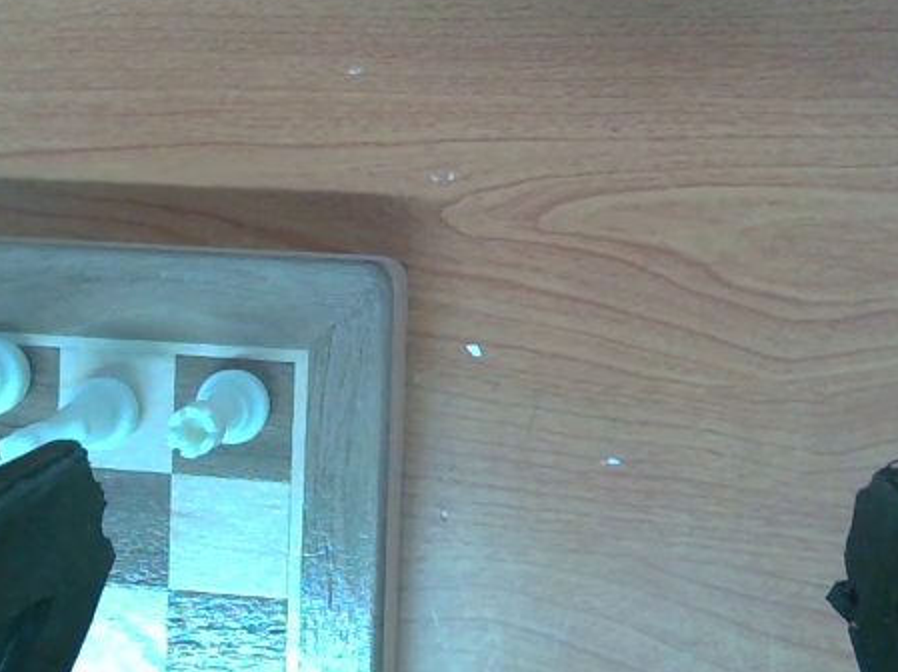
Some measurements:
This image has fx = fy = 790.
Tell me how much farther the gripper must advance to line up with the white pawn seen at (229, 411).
around 7.3 cm
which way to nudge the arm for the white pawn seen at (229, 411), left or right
left
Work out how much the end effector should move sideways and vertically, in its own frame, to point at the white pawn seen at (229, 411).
5.9 cm to the left, then 4.6 cm down
